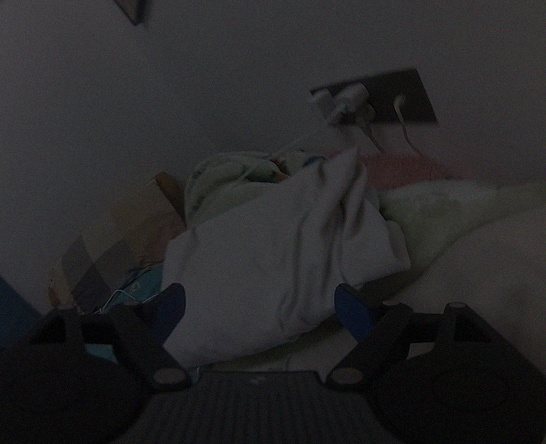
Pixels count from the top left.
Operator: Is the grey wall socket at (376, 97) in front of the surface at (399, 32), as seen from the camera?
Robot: nope
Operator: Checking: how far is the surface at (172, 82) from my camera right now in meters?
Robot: about 1.167 m
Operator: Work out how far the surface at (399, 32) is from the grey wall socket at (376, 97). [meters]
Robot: about 0.122 m
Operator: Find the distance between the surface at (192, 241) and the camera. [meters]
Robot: about 0.374 m
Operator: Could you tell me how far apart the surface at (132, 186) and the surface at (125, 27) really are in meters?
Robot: about 0.762 m
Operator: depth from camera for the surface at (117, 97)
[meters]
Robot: about 1.179 m
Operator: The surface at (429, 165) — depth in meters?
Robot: about 0.393 m
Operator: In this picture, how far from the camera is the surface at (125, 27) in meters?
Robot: about 1.047 m
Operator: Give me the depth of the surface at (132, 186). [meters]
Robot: about 1.289 m
